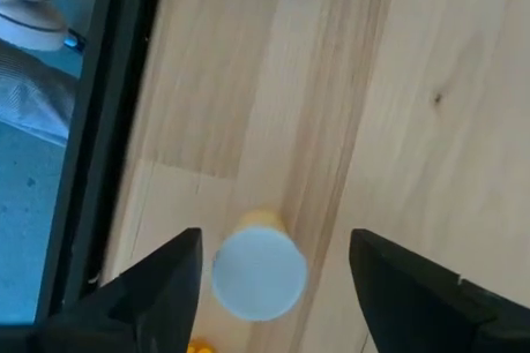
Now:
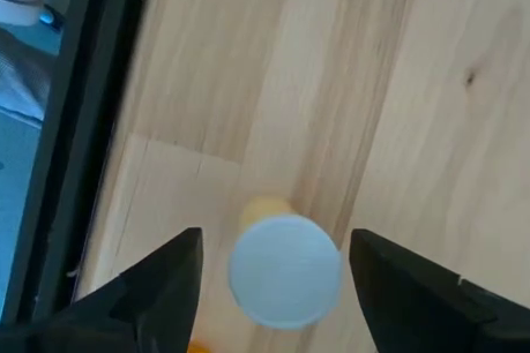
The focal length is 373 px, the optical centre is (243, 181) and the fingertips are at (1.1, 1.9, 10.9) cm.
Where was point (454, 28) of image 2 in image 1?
[420, 54]
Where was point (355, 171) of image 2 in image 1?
[336, 184]
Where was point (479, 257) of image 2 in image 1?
[460, 254]
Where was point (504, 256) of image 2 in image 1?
[481, 253]
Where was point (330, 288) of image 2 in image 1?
[296, 289]
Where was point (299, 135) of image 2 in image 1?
[285, 154]
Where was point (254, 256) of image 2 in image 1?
[235, 262]
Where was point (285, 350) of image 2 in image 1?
[282, 343]
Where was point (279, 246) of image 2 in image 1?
[255, 252]
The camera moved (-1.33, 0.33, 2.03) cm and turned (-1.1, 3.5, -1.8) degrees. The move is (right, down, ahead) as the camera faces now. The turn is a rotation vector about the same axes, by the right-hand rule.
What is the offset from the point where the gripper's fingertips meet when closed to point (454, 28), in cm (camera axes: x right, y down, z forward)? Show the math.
In image 1: (420, 54)
Lens distortion: small
With the camera's turn undone = (420, 54) rotated by (1.1, -3.5, 1.8) degrees = (398, 55)
Parallax in x = 398 - 454 = -56 px
Pixels from centre = 398 - 243 = 155 px
Depth = (focal length · move right - pixels from centre · move ahead) / parallax = (373 · (-1.33) - 155 · 2.03) / (-56) = (-496.09 - 314.65) / (-56) = -810.74 / (-56) = 14.5 cm
Right of the camera = (x - centre x) · depth / focal length = (454 - 243) · 14.5 / 373 = 8.2 cm
Down from the camera = (y - centre y) · depth / focal length = (28 - 181) · 14.5 / 373 = -5.9 cm
Offset = (right, down, depth) - fingertips = (8.2, -5.9, 14.5) - (1.1, 1.9, 10.9) = (7.1, -7.8, 3.6) cm
Between the fingers? no
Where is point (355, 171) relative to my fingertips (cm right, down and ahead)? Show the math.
In image 1: (336, 184)
Lens distortion: small
With the camera's turn undone = (336, 184) rotated by (1.1, -3.5, 1.8) degrees = (312, 179)
Parallax in x = 312 - 355 = -43 px
Pixels from centre = 312 - 243 = 69 px
Depth = (focal length · move right - pixels from centre · move ahead) / parallax = (373 · (-1.33) - 69 · 2.03) / (-43) = (-496.09 - 140.07) / (-43) = -636.16 / (-43) = 14.8 cm
Right of the camera = (x - centre x) · depth / focal length = (355 - 243) · 14.8 / 373 = 4.4 cm
Down from the camera = (y - centre y) · depth / focal length = (171 - 181) · 14.8 / 373 = -0.4 cm
Offset = (right, down, depth) - fingertips = (4.4, -0.4, 14.8) - (1.1, 1.9, 10.9) = (3.3, -2.3, 3.9) cm
Between the fingers? no
